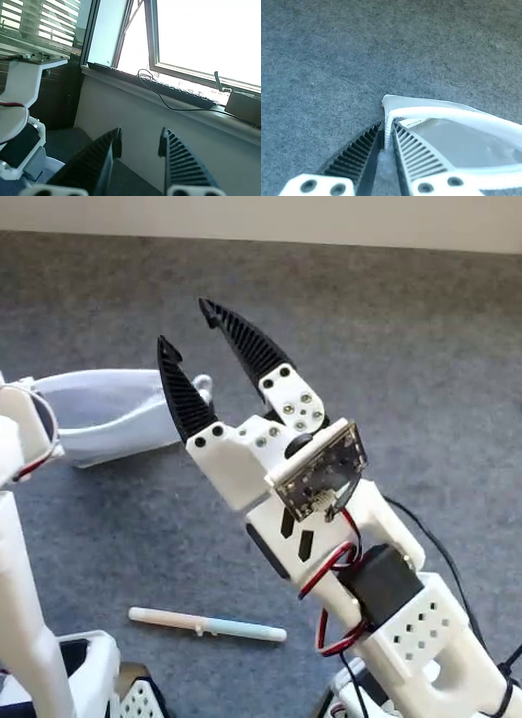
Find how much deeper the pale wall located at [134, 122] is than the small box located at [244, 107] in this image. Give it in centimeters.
about 21.3 centimeters
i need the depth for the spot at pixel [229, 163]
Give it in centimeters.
about 42.0 centimeters
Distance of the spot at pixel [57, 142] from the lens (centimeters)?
about 64.1 centimeters
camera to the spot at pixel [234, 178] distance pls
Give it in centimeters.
about 41.8 centimeters
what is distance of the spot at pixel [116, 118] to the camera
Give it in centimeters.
about 64.5 centimeters
